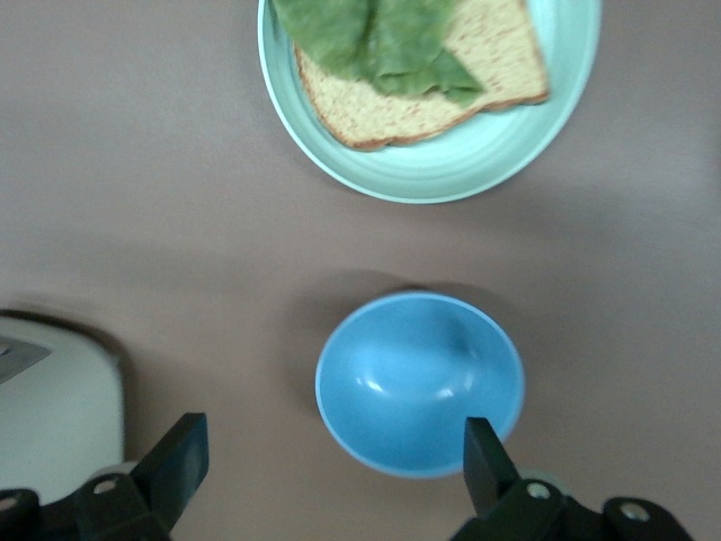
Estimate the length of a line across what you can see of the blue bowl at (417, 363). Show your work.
Physical size ≈ 13.4 cm
Edges: (337, 441), (498, 326)
Size in pixels = √((498 − 337)² + (441 − 326)²) = 198 px
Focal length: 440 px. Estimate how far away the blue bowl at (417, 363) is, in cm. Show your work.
Distance from the camera = focal length × physical size / size in pixels = 440 × 13.4 / 198 = 29.8 cm
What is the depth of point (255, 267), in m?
0.325
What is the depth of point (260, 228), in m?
0.317
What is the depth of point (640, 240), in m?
0.307
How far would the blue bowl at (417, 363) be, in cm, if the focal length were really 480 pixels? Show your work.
Distance from the camera = focal length × physical size / size in pixels = 480 × 13.4 / 198 = 32.5 cm
